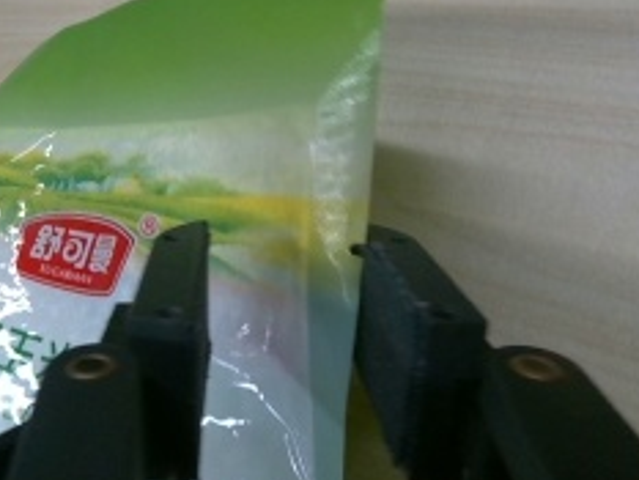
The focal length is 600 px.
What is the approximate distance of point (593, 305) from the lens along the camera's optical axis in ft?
0.41

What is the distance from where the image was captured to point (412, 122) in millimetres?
144

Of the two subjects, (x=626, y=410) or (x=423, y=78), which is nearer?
(x=626, y=410)

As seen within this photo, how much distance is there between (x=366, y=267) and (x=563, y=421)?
0.120 ft

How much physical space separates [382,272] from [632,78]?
8.0 centimetres

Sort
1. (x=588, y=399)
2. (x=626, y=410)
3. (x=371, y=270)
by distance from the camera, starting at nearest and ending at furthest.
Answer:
(x=588, y=399), (x=371, y=270), (x=626, y=410)

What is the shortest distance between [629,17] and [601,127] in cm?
2.5

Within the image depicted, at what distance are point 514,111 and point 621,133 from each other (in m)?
0.02

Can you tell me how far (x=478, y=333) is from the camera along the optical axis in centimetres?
7.5

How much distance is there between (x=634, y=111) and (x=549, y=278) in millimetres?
38

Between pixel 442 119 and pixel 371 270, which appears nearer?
pixel 371 270

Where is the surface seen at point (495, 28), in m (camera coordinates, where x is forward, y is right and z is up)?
(0.144, 0.040, 0.049)

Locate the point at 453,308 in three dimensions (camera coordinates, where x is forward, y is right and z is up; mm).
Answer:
(77, 16, -8)

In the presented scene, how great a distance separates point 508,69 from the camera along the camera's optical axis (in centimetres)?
14.0

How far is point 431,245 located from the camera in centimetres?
13.6

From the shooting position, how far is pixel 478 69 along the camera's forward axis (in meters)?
0.14

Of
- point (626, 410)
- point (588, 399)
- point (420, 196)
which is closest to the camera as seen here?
point (588, 399)

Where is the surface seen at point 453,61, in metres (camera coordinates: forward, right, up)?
(0.145, 0.031, 0.042)

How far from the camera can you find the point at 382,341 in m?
0.09

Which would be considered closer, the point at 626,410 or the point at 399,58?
the point at 626,410

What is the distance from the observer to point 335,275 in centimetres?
9.8

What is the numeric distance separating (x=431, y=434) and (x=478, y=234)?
0.06m

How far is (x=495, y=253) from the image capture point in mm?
132
